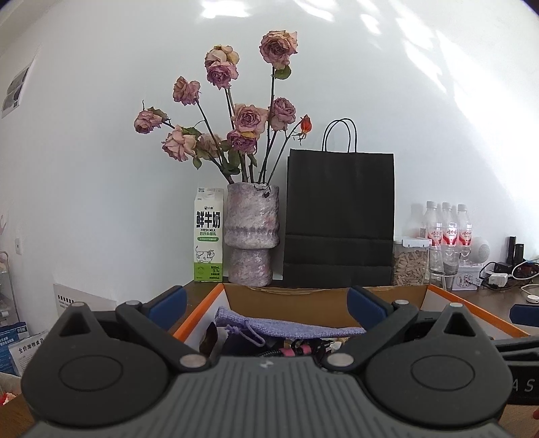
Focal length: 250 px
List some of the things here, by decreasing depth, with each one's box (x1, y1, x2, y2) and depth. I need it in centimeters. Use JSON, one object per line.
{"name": "milk carton", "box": [194, 188, 224, 282], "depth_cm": 59.5}
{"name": "dried pink rose", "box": [196, 133, 222, 158], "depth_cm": 58.1}
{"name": "clear plastic bottle", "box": [422, 201, 443, 247], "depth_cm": 58.0}
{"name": "clear plastic bottle", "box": [442, 202, 458, 246], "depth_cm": 57.6}
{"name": "clear plastic bottle", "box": [457, 204, 472, 263], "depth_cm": 57.2}
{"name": "stone flower vase", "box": [224, 183, 279, 287], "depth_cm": 55.5}
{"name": "black paper bag", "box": [283, 119, 394, 288], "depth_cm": 54.6}
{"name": "white round speaker", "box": [469, 237, 490, 264], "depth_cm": 53.8}
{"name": "clear plastic jar", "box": [391, 237, 431, 286], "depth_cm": 52.7}
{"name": "dried pink rose", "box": [134, 110, 163, 134], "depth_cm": 49.6}
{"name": "dried pink rose", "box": [173, 76, 200, 105], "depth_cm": 48.1}
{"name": "dried pink rose", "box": [271, 97, 296, 131], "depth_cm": 47.7}
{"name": "dried pink rose", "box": [227, 130, 257, 154], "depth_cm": 47.5}
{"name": "dried pink rose", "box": [162, 125, 196, 161], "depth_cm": 46.2}
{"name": "dried pink rose", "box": [232, 104, 268, 137], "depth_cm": 45.7}
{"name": "dried pink rose", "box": [205, 45, 240, 68], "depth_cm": 44.2}
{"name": "dried pink rose", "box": [207, 61, 239, 90], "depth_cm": 41.5}
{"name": "dried pink rose", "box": [259, 30, 297, 69], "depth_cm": 36.8}
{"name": "orange-edged cardboard box", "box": [174, 283, 528, 350], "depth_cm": 34.1}

